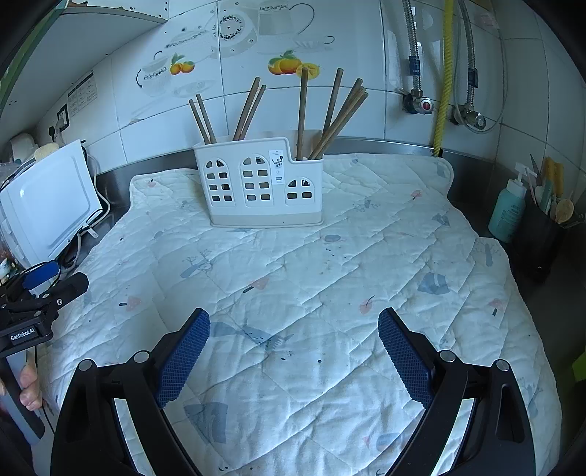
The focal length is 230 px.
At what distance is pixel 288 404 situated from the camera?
0.152 metres

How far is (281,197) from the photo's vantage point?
1.086 ft

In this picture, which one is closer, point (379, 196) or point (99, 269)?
point (99, 269)

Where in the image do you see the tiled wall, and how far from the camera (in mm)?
[146, 121], 406 mm

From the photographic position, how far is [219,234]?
35.3 centimetres

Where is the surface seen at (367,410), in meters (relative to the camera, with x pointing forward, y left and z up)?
(0.140, -0.060, -0.130)

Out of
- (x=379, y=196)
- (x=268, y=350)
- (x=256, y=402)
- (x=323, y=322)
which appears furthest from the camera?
(x=379, y=196)

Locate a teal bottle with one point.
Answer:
(509, 210)

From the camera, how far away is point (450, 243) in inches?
11.62

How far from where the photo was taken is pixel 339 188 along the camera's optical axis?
1.468 feet

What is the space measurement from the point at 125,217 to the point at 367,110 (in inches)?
24.05

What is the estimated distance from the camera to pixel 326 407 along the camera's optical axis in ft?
0.483

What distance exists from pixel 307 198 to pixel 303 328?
0.196 m

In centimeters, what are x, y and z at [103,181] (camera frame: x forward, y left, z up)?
(49.7, 59.0, 21.2)

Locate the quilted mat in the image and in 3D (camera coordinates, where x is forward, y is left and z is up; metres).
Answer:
(329,278), at (0.264, -0.044, -0.034)

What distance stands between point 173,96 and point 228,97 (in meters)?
0.141

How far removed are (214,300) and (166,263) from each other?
0.387 ft

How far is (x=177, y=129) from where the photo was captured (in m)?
0.424

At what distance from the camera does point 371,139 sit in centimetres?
40.8
